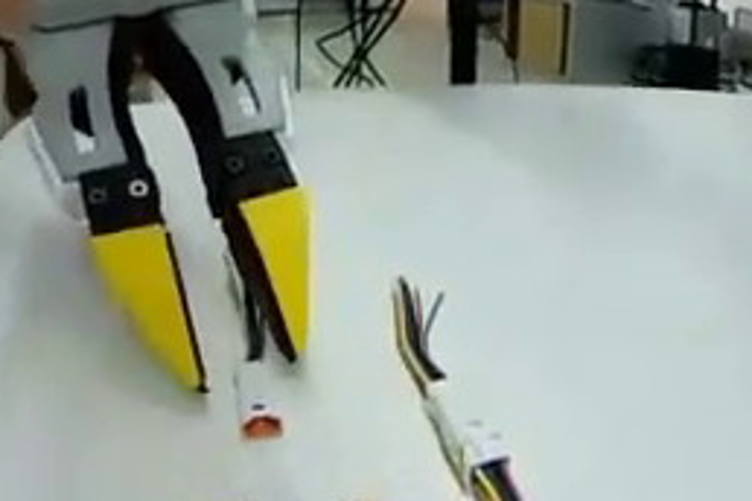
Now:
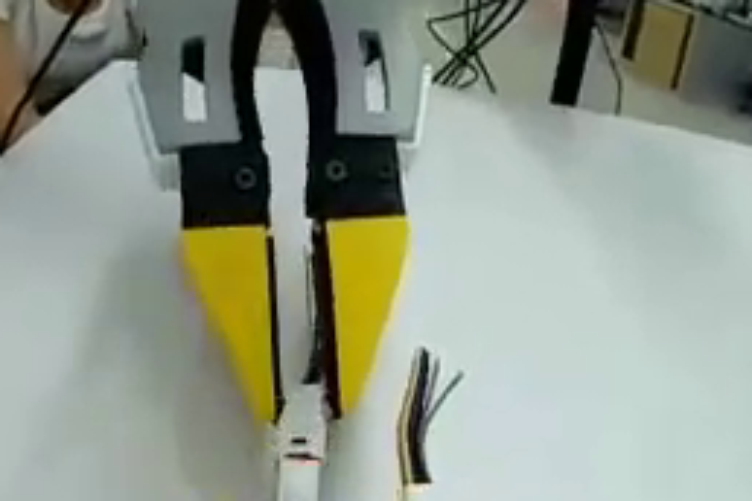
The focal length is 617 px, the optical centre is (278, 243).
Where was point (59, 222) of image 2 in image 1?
[1, 254]
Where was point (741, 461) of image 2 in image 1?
[733, 323]
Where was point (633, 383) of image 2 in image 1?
[606, 281]
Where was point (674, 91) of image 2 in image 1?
[565, 76]
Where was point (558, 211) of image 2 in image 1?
[485, 165]
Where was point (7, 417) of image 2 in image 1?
out of view
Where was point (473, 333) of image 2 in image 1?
[438, 269]
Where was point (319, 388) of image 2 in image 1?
moved
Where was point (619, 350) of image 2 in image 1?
[582, 259]
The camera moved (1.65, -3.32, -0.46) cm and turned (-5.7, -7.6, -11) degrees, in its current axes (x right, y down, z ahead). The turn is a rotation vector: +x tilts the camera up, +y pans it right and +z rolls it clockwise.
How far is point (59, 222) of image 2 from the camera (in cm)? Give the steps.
In image 1: (1, 254)
Lens distortion: too large to triangulate
Depth by eye ≈ 28.3 cm
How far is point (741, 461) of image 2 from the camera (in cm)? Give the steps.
In image 1: (733, 323)
Lens distortion: too large to triangulate
Depth by eye ≈ 17.0 cm
